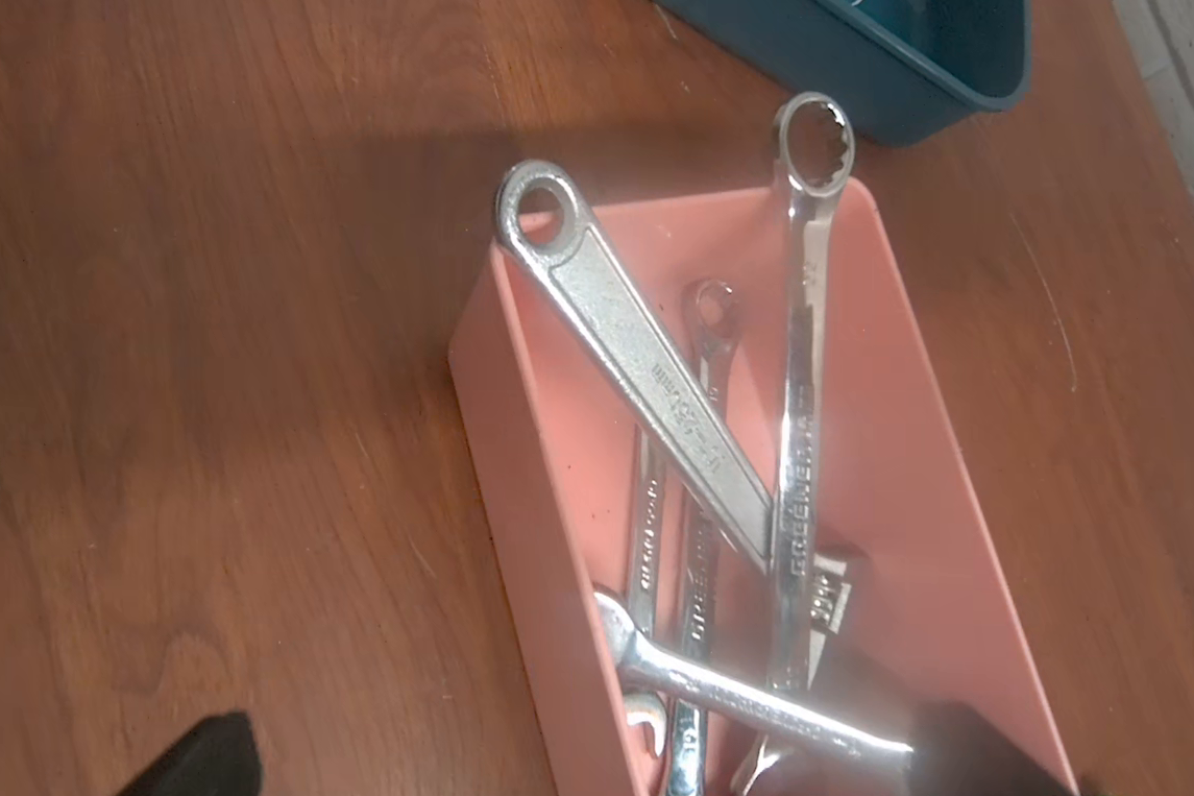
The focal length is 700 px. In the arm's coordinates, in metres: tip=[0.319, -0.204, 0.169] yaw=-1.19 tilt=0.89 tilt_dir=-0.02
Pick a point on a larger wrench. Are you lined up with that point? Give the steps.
Larger wrench: at (575, 265)
Where the gripper would land if it went straight down: (386, 633)
Offset right in the picture ≈ 0.028 m
Offset up in the picture ≈ 0.094 m
Picture right, in the arm's axes = (cos(yaw), sin(yaw)) = (cos(-1.19), sin(-1.19)) = (0.372, -0.928)
Picture up, in the arm's axes = (-sin(yaw), cos(yaw)) = (0.928, 0.372)
Move = offset right × picture right + offset up × picture up = 0.028 × (0.372, -0.928) + 0.094 × (0.928, 0.372) = (0.098, 0.009) m
Goal = tip + move = (0.319, -0.204) + (0.098, 0.009) = (0.417, -0.195) m
Length of the move = √(0.098² + 0.009²) = 0.098 m
Lined up (within 0.02 m)? 0.098 ≥ 0.02, so no
